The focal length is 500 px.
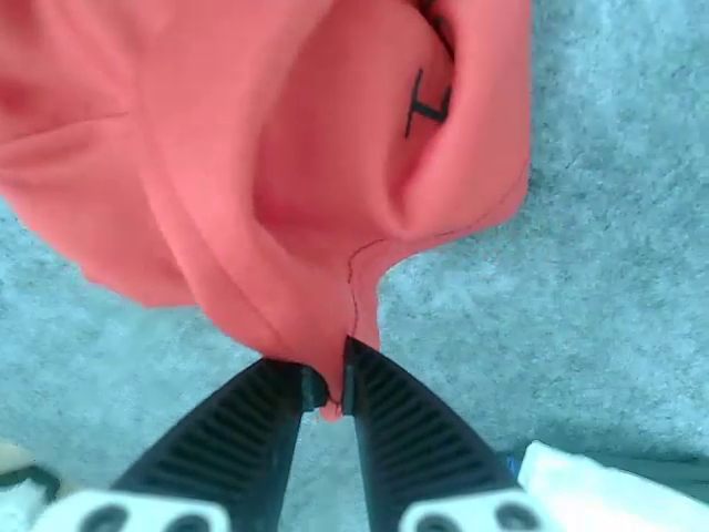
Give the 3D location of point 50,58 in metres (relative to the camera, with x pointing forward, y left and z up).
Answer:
(0.158, 0.100, 0.066)

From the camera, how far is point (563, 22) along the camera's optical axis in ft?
0.518

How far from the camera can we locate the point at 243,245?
0.387ft

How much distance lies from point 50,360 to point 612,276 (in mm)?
236

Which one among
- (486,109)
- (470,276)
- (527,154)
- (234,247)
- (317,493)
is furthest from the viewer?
(317,493)

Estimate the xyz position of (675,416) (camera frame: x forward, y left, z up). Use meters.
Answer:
(0.222, -0.138, -0.066)

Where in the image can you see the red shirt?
[334, 211]

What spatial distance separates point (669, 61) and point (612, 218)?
54mm

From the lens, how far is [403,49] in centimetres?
14.1

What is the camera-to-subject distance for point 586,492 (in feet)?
0.654

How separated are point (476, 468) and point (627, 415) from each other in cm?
17.2

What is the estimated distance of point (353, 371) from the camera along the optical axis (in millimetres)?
121

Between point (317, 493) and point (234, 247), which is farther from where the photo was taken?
point (317, 493)

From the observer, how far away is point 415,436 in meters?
0.096

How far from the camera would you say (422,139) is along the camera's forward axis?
15.0 centimetres

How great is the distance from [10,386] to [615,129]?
268 millimetres

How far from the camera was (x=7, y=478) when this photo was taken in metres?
0.244

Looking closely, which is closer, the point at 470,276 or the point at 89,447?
the point at 470,276
